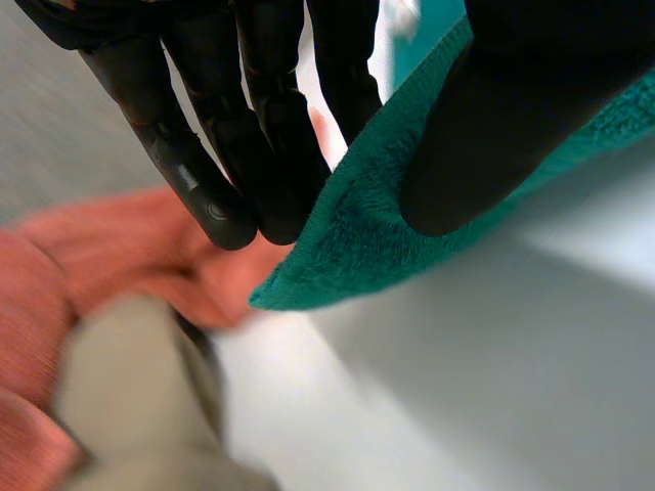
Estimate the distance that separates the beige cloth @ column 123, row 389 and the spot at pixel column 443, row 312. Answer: Roughly 6.9 inches
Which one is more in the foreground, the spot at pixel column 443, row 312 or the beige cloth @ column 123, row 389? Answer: The spot at pixel column 443, row 312
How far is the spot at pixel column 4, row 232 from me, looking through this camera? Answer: Roughly 12.0 inches
